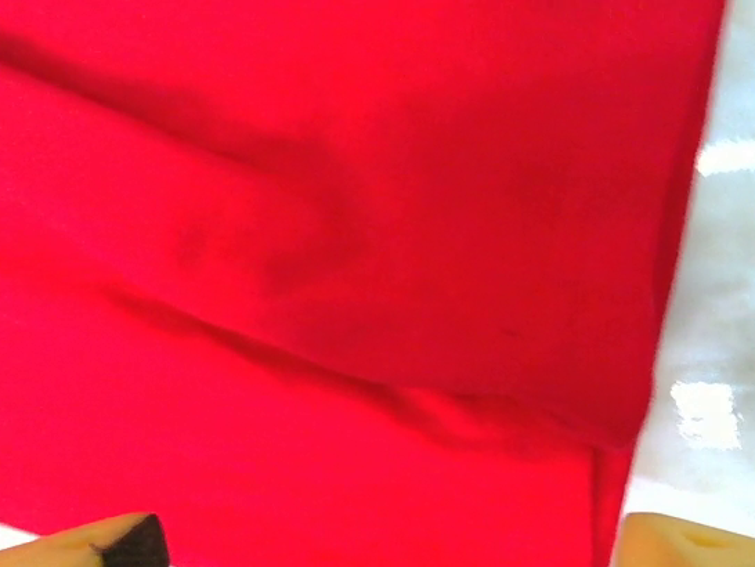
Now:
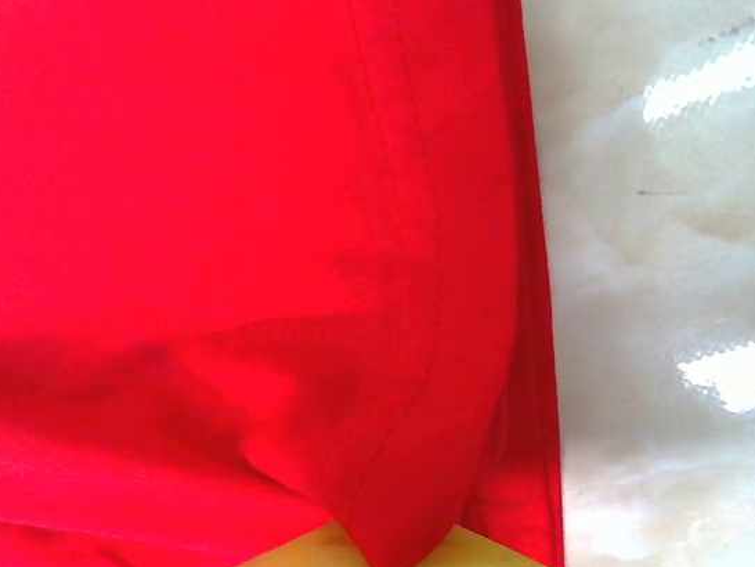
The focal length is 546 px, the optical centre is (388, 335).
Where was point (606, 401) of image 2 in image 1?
[732, 233]
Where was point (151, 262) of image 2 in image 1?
[335, 28]
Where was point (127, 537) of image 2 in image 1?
[226, 308]
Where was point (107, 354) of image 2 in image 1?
[257, 117]
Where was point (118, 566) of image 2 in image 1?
[198, 345]
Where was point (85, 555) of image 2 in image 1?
[167, 329]
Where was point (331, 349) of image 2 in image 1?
[491, 141]
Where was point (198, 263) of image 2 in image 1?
[383, 36]
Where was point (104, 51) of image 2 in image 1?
out of view
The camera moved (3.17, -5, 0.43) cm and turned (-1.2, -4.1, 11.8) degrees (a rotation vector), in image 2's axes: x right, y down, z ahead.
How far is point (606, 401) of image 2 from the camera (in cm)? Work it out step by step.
Same point in image 1: (732, 233)
Lens distortion: small
With the camera's turn undone = (732, 233) rotated by (1.2, 4.1, -11.8) degrees = (760, 140)
Disparity in y = 140 - 401 = -261 px
Pixels from centre = 140 - 335 = -195 px
Depth = (focal length * move down - pixels from centre * move ahead) / disparity = (546 * (-5) - (-195) * 0.43) / (-261) = (-2730 - (-83.85)) / (-261) = -2646.15 / (-261) = 10.1 cm
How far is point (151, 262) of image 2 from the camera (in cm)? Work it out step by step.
Same point in image 1: (335, 28)
Lens distortion: small
With the camera's turn undone = (335, 28) rotated by (1.2, 4.1, -11.8) degrees = (311, 29)
Disparity in y = 29 - 262 = -233 px
Pixels from centre = 29 - 335 = -306 px
Depth = (focal length * move down - pixels from centre * move ahead) / disparity = (546 * (-5) - (-306) * 0.43) / (-233) = (-2730 - (-131.58)) / (-233) = -2598.42 / (-233) = 11.2 cm
